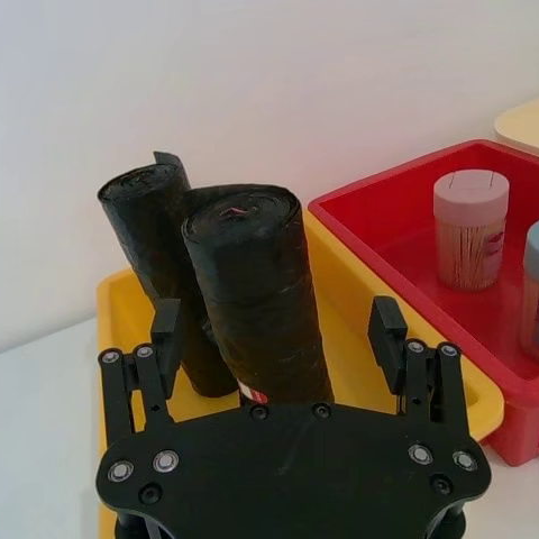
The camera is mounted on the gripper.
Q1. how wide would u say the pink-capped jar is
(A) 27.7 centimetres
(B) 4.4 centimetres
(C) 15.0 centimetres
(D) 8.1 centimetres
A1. B

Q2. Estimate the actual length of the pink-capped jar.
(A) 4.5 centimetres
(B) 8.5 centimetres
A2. B

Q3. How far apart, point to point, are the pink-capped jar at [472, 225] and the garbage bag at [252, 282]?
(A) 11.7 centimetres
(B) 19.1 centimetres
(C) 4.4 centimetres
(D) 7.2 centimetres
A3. B

